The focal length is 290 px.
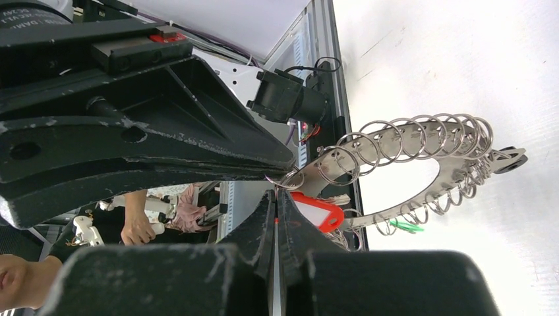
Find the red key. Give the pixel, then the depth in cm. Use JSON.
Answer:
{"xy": [316, 210], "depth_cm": 17.6}

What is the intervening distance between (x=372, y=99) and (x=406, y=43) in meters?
0.089

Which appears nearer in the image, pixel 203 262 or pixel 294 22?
pixel 203 262

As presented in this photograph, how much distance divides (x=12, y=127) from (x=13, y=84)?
2.9 cm

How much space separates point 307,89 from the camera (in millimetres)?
510

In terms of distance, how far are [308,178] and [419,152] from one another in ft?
0.206

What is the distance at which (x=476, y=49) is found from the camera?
0.315 m

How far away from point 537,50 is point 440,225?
0.193 meters

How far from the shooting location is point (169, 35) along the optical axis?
0.485 feet

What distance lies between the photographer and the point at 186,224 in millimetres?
1046

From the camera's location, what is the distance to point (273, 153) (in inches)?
6.12

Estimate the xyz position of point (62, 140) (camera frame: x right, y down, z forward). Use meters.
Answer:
(-0.076, -0.007, 0.098)

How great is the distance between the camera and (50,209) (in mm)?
113

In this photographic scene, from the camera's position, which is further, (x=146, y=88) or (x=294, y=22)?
(x=294, y=22)

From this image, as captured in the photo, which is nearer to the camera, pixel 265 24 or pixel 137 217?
pixel 265 24

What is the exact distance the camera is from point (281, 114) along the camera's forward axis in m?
0.475

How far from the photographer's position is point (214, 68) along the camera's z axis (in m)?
0.448

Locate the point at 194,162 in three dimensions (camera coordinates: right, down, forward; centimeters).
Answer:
(-4.1, 0.1, 13.4)
